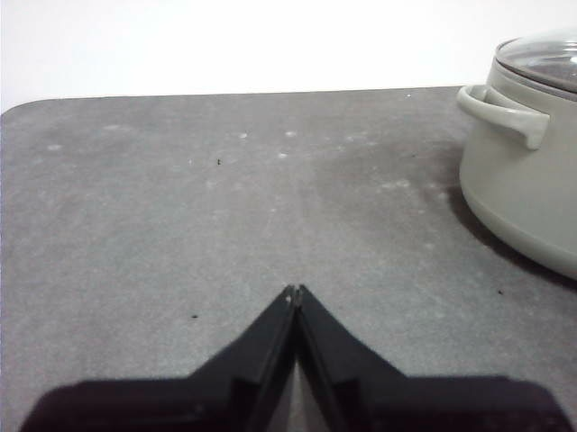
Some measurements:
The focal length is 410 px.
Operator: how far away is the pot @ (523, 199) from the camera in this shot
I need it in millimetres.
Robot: Depth: 297 mm.
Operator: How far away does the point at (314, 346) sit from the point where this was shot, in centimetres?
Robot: Close to 9.1 cm.
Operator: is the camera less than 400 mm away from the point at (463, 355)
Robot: Yes
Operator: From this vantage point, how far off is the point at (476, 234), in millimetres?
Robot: The point at (476, 234) sits about 364 mm away.
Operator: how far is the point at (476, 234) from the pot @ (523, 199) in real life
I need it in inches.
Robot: That's roughly 2.9 in.
